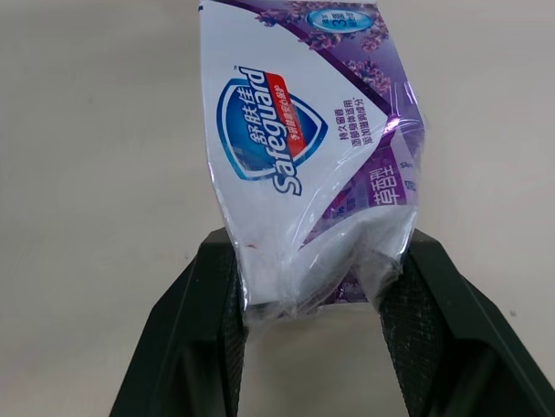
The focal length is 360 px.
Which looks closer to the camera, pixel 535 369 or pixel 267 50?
pixel 535 369

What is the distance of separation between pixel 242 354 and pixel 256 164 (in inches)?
1.68

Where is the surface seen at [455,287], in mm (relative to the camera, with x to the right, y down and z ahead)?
(34, 15, 67)

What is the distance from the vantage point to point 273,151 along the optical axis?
86 millimetres

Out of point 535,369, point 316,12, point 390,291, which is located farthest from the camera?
point 316,12

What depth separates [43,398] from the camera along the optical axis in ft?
0.33

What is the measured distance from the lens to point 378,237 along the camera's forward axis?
3.00 inches

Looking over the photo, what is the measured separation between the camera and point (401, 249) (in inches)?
2.98

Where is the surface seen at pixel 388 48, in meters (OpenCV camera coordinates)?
(0.035, -0.050, 0.110)

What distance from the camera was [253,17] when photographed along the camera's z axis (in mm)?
112

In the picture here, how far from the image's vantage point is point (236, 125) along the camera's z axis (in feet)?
0.29

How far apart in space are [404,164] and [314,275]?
3.6 cm

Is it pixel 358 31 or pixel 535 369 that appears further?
pixel 358 31

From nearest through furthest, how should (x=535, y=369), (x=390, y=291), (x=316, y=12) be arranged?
(x=535, y=369) < (x=390, y=291) < (x=316, y=12)

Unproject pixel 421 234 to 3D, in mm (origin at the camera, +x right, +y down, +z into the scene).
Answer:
(34, 6, 85)

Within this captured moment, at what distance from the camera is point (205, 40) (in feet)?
0.34

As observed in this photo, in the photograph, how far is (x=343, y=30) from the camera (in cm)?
11.2

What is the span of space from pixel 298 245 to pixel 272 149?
0.03 meters

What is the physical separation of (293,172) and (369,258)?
0.084 feet

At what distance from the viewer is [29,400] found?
10.0 centimetres

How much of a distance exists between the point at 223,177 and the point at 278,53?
0.05 m

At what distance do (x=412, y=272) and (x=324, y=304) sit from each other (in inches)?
0.85
